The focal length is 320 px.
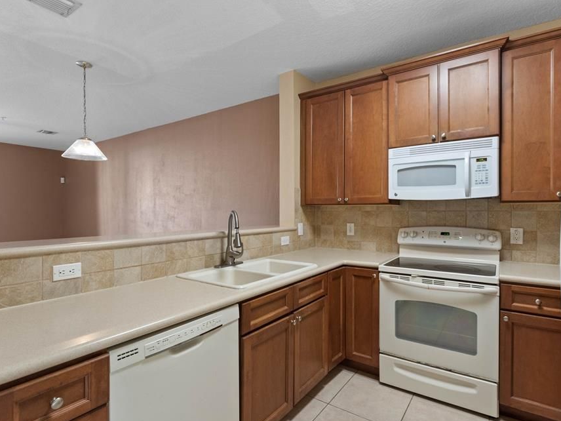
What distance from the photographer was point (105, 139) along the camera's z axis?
6050 millimetres

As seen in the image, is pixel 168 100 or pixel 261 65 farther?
pixel 168 100

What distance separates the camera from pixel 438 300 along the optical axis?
6.60 ft

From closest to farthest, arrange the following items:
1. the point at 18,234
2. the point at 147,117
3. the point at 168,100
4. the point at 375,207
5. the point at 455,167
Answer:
the point at 455,167
the point at 375,207
the point at 168,100
the point at 147,117
the point at 18,234

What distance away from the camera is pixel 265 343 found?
1685mm

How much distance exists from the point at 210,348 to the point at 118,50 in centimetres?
253

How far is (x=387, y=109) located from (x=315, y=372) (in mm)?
1994

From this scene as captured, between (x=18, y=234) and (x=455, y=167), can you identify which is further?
(x=18, y=234)

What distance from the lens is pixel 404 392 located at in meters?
2.17

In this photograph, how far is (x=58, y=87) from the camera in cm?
353

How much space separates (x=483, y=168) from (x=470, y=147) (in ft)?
0.54

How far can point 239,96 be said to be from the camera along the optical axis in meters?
3.71

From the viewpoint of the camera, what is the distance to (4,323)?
1.20 metres

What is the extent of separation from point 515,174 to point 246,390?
2.05 metres

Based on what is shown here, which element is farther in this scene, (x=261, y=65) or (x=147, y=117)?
(x=147, y=117)

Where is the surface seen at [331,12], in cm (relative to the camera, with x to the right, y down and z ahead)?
(34, -129, 208)

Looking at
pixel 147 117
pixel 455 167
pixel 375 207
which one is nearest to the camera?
pixel 455 167

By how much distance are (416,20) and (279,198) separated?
188 centimetres

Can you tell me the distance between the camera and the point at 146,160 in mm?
5291

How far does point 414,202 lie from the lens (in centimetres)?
264

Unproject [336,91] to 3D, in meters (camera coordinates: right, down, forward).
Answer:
(0.49, -1.04, 2.77)

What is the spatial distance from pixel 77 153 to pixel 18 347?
2.77m

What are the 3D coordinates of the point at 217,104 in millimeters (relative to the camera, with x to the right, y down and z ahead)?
(-774, -1320, 4019)
